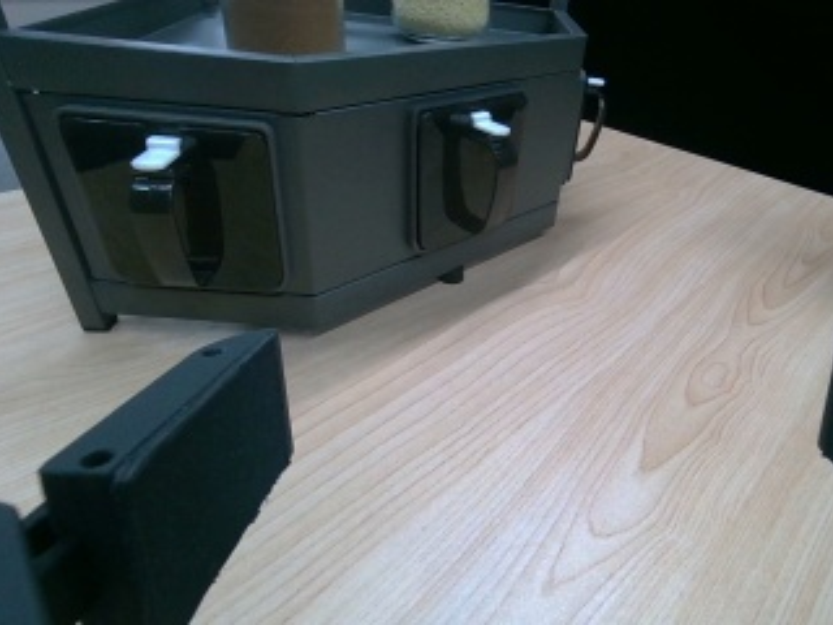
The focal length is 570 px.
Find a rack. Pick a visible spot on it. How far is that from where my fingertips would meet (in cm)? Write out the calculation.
Where the fingertips would meet: at (543, 351), depth ≈ 11.4 cm
Rack: at (334, 196), depth ≈ 28.4 cm
Forward = object depth − fingertip depth = 28.4 − 11.4 = 17.0 cm
Right of the fingertips ≈ -9.1 cm
Down from the fingertips ≈ -6.6 cm
Straight-line distance = √(forward² + right² + down²) = √(17.0² + (-9.1)² + (-6.6)²) = 20.4 cm
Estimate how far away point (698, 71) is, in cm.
87.4
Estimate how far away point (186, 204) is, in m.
0.25
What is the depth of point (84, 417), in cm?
25.7
